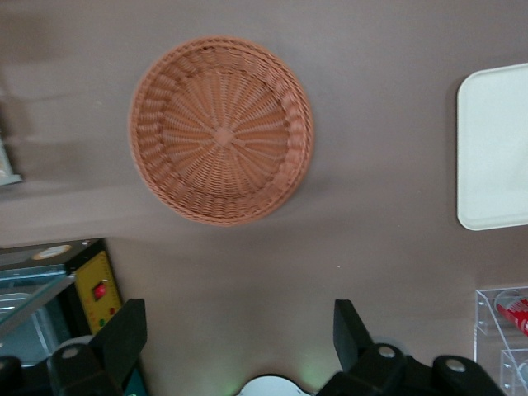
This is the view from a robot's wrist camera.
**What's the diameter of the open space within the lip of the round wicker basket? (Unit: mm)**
274 millimetres

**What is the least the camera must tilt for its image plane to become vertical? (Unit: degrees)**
75°

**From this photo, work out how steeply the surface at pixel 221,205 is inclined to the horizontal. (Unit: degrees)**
56°

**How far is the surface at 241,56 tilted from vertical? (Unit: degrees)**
38°

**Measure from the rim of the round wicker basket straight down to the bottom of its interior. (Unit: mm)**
48 millimetres

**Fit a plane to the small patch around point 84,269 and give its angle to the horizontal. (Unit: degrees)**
87°

